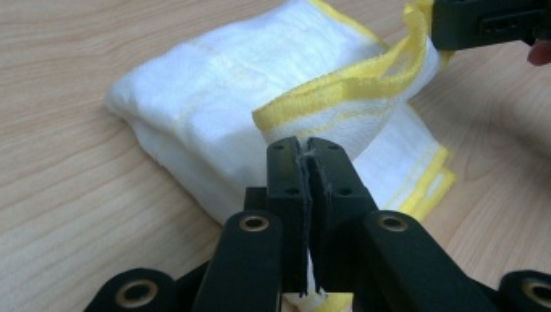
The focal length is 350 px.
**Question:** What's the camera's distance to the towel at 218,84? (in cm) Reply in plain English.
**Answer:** The camera is separated from the towel at 218,84 by 15.3 cm.

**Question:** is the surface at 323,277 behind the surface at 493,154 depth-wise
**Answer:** No

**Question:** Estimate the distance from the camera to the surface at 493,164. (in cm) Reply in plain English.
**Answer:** Measured from the camera, the surface at 493,164 is 22.5 cm away.

